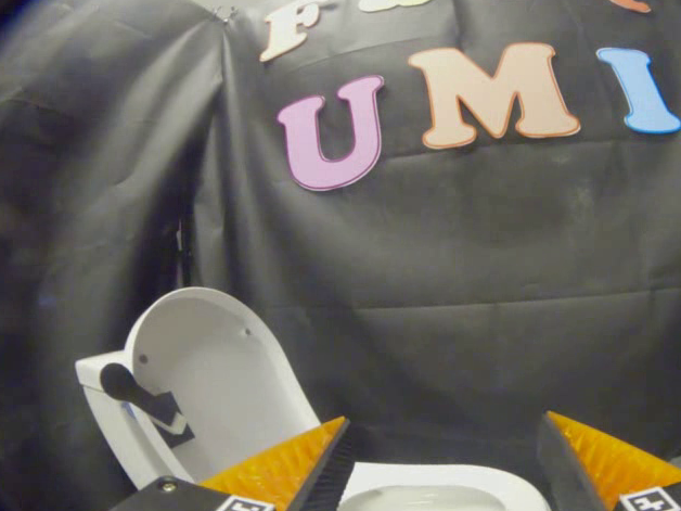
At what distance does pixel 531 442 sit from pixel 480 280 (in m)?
0.45

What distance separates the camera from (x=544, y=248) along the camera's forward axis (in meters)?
0.64

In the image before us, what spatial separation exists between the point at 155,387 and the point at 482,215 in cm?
70.2

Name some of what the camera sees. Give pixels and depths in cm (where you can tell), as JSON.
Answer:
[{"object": "black cloth wall", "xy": [503, 252], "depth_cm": 67.9}, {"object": "toilet lid", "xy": [217, 387], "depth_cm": 53.6}, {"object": "black handle", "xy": [140, 394]}]

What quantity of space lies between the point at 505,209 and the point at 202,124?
0.94 m

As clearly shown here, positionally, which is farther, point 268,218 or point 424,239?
point 268,218

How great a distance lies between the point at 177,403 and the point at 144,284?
1.503 ft

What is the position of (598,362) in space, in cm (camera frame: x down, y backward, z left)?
(25.1, -55.4, -51.4)

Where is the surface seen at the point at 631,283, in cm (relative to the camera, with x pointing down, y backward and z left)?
(5.4, -53.6, -57.5)

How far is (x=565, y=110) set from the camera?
621 mm

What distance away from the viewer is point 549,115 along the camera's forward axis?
2.092 ft

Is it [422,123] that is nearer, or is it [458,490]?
[458,490]

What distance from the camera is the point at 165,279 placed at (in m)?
0.87

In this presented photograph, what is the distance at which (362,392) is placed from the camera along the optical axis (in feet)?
2.69

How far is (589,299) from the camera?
0.58 meters

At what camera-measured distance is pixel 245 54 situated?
1.07 meters

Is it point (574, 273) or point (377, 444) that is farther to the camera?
point (377, 444)

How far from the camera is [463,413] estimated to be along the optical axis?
691 millimetres
